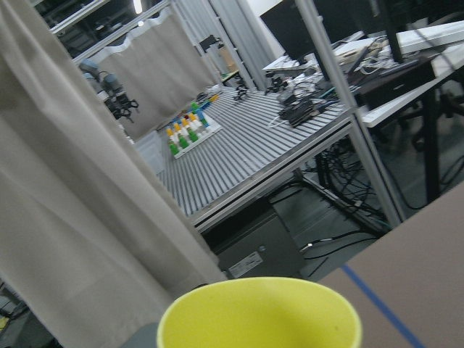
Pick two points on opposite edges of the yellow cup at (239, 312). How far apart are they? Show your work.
True size: about 8.1 cm
Endpoints: (166, 312), (355, 312)
Size in pixels = 355 - 166 = 189 px
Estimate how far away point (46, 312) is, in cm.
72.5
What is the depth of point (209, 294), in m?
0.16
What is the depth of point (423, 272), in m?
0.44
